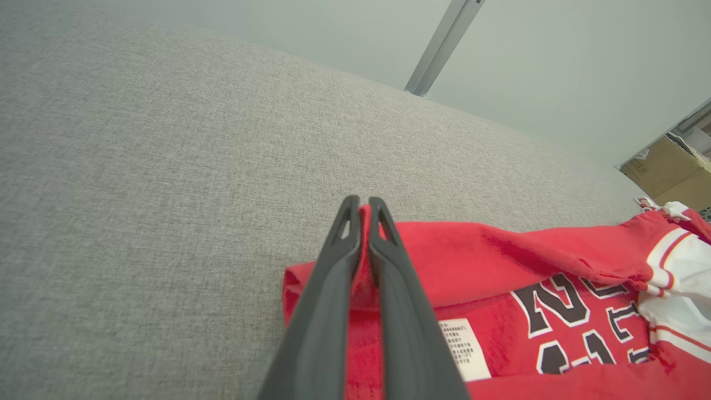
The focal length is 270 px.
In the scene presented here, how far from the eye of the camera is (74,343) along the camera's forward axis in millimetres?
91

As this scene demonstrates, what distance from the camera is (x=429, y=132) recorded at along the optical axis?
28.3 centimetres

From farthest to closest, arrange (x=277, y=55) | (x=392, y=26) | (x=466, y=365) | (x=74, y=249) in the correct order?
(x=392, y=26) → (x=277, y=55) → (x=466, y=365) → (x=74, y=249)

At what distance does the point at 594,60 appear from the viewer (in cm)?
65.5

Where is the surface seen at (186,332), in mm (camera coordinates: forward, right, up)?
(106, -68, -57)

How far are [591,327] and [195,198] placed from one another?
0.271m

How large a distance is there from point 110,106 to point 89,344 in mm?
137

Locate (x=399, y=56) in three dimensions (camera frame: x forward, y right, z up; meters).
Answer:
(0.589, 0.097, 0.294)

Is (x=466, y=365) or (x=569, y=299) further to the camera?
(x=569, y=299)

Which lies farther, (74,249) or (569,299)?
(569,299)

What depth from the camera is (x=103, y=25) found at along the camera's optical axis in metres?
0.211

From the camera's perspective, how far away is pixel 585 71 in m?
0.677

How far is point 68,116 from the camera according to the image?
0.472ft

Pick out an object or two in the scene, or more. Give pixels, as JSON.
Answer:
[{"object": "red cloth", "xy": [472, 255]}, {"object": "cardboard box", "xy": [666, 171]}]

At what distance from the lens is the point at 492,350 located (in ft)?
0.469

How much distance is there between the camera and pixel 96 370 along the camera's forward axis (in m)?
0.089

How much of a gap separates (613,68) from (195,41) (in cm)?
95.0

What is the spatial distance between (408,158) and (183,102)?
0.175m
